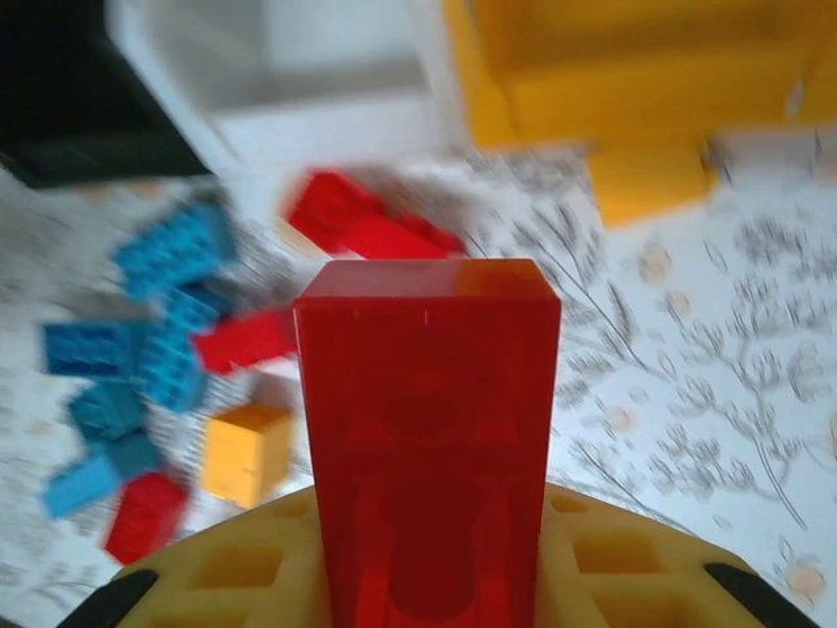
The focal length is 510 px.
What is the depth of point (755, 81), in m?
0.16
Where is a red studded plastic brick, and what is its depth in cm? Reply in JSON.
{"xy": [428, 359], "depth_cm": 6.1}
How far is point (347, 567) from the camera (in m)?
0.06
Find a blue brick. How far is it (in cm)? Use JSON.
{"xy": [100, 352], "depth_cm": 28.3}
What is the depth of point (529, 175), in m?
0.22
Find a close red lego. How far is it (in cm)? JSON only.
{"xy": [152, 504], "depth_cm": 28.3}
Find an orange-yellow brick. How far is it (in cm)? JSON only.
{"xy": [249, 438], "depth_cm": 24.2}
